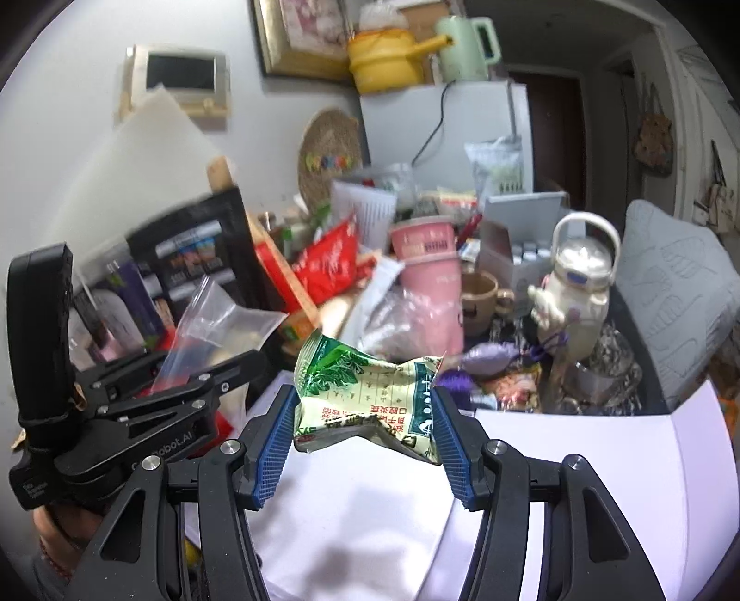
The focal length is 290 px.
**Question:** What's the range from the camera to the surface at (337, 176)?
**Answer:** 46.0 centimeters.

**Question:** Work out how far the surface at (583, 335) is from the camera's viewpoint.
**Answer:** 27.6 centimeters.

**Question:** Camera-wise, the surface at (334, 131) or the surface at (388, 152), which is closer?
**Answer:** The surface at (334, 131).

